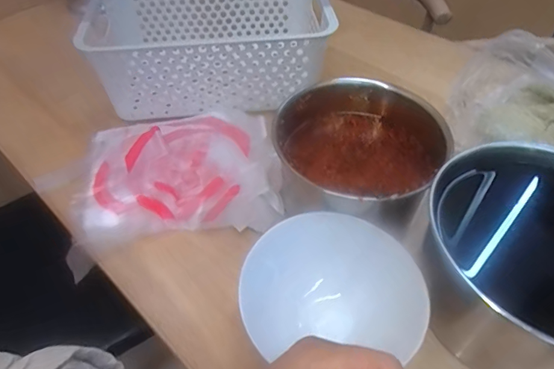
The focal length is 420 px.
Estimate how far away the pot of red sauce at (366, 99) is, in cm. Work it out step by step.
Endpoints: (271, 139), (453, 139)
Real size ≈ 18.6 cm
Size in the image = 453 − 271 = 182 px
Distance from the camera = focal length × real size / size in the image = 420 × 18.6 / 182 = 42.9 cm
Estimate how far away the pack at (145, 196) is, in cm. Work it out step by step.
Endpoints: (35, 186), (268, 125)
Real size ≈ 26.9 cm
Size in the image = √((268 − 35)² + (186 − 125)²) = 241 px
Distance from the camera = focal length × real size / size in the image = 420 × 26.9 / 241 = 46.9 cm
